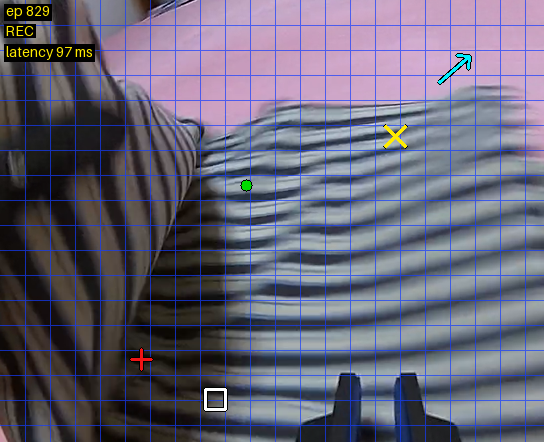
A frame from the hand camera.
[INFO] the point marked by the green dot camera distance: 26.9 centimetres
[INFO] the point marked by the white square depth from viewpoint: 17.5 centimetres
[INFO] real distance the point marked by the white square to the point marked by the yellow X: 18.0 centimetres
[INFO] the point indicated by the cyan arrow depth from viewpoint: 31.9 centimetres
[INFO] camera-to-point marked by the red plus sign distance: 20.9 centimetres
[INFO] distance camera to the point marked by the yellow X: 24.0 centimetres
